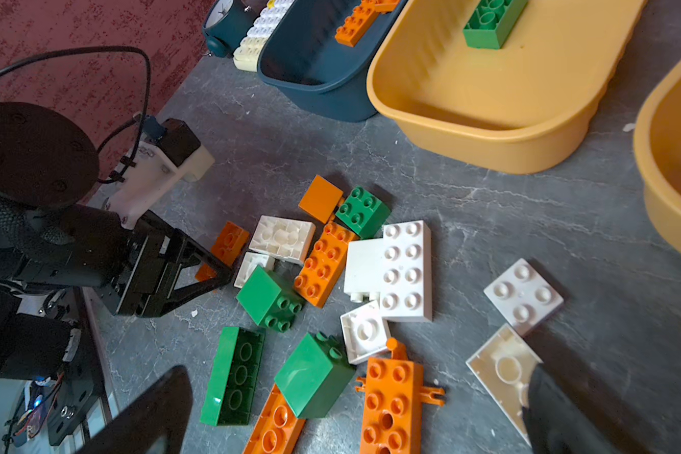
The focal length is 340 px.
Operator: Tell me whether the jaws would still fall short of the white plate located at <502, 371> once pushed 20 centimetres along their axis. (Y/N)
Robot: N.
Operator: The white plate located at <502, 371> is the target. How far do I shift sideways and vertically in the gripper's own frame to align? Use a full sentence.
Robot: To line the gripper up with the white plate located at <502, 371> in its own frame, it should move 3.1 inches to the right and 2.9 inches down.
